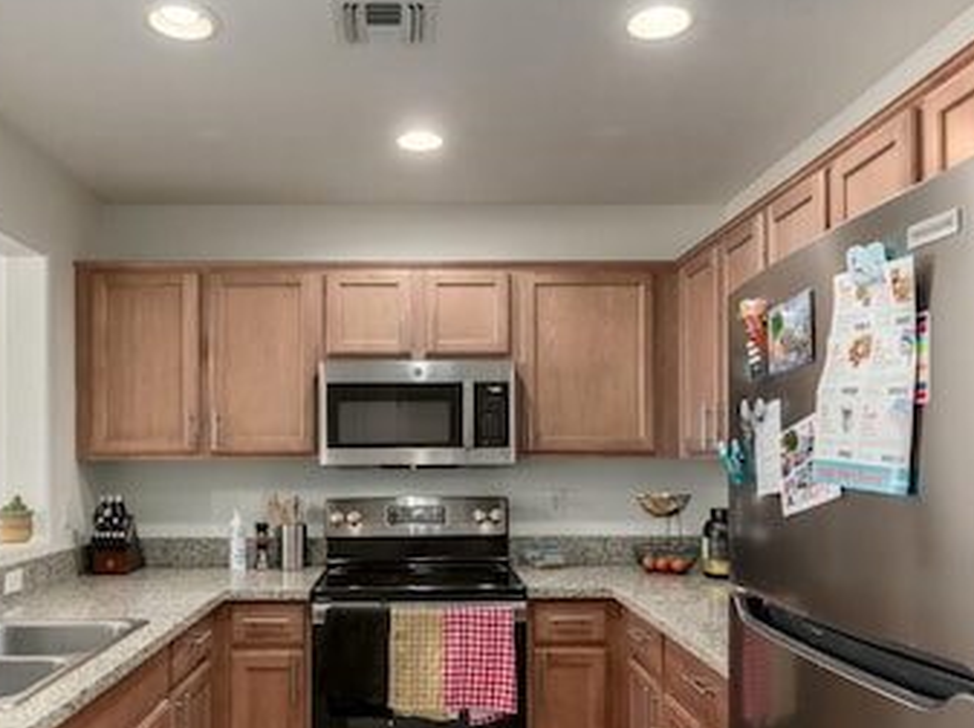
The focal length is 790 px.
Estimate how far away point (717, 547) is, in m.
3.225
